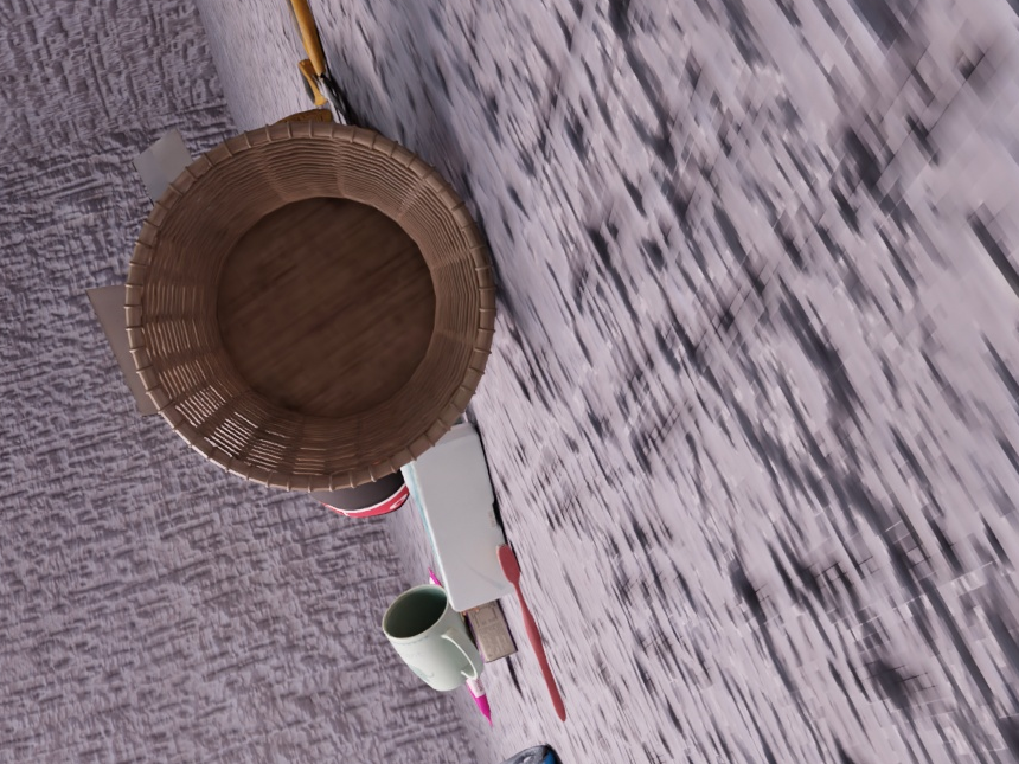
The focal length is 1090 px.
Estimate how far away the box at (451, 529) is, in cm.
100.4
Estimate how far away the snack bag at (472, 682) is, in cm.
133.1
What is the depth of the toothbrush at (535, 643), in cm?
101.1
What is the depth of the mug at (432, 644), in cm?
123.4
